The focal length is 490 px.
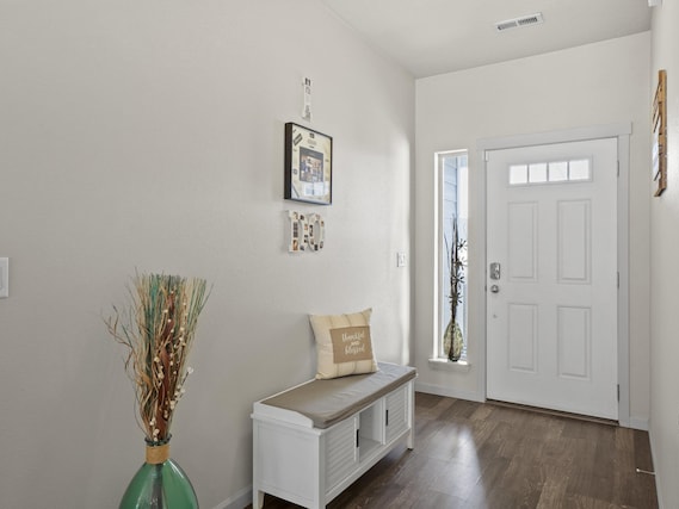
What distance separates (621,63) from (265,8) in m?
2.59

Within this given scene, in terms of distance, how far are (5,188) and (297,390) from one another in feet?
5.31

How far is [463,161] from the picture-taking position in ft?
14.8

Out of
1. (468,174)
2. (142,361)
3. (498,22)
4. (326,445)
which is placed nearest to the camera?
(142,361)

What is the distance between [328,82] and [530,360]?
2571mm

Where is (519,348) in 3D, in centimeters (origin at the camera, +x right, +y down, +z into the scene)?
(141, 74, 386)

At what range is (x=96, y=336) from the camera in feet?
5.44

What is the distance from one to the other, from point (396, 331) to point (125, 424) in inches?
97.5

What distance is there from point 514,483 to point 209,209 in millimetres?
2117

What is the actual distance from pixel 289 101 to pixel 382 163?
48.6 inches

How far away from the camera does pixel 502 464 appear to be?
2.82 meters

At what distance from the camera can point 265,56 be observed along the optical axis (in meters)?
2.46

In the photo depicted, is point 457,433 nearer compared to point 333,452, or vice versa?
point 333,452

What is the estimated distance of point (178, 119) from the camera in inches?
77.6

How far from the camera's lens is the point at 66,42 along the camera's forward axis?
1565 millimetres

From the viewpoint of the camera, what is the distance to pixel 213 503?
2144 millimetres

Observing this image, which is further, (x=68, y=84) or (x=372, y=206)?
(x=372, y=206)

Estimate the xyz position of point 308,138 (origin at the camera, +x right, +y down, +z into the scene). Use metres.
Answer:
(-0.18, -0.66, 2.76)

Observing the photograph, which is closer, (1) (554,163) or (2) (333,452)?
(2) (333,452)

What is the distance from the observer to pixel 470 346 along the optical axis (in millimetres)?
4062

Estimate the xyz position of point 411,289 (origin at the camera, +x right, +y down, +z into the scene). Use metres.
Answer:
(0.61, 0.30, 4.20)

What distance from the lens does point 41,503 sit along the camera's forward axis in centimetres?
151

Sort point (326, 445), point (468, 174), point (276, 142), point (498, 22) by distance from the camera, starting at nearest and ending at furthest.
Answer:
point (326, 445), point (276, 142), point (498, 22), point (468, 174)
